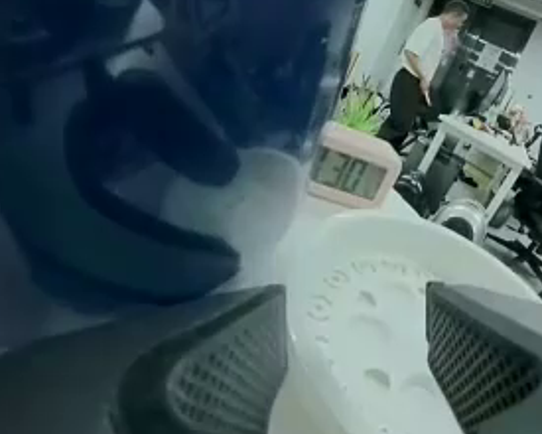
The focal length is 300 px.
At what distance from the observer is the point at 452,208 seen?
1391 mm

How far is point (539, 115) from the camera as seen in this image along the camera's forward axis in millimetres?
2986

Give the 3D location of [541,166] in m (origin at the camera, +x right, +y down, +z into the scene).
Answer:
(1.875, -0.262, 1.528)

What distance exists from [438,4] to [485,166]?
115.50 inches

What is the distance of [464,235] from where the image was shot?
136.1 centimetres

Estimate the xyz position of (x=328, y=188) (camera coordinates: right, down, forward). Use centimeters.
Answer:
(6.0, -3.0, 31.5)

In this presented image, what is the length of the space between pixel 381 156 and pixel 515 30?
493.7 centimetres

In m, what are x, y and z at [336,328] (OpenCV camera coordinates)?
(0.040, 0.075, 0.196)

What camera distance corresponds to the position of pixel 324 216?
0.31m

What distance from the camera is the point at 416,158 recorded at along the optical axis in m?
1.69

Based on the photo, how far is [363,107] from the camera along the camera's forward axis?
350 millimetres

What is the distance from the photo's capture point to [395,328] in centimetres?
20.6

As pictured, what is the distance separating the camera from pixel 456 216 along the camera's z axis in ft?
4.46

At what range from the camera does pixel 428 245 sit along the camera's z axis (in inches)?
9.90
